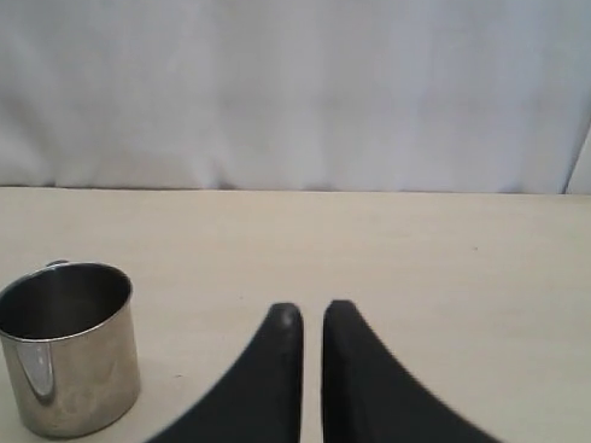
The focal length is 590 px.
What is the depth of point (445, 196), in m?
0.722
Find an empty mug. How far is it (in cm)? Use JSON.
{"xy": [69, 348], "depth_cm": 35.0}
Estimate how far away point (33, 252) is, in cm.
58.6
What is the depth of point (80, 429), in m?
0.379
